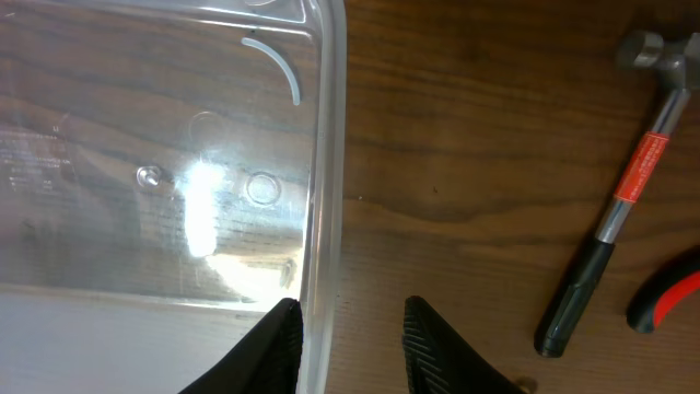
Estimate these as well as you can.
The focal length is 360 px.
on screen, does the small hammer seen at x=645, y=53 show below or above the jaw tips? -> above
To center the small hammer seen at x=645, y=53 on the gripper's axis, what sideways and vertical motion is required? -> right 13.0 cm, then up 6.4 cm
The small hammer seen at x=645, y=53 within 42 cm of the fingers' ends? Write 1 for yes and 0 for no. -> 1
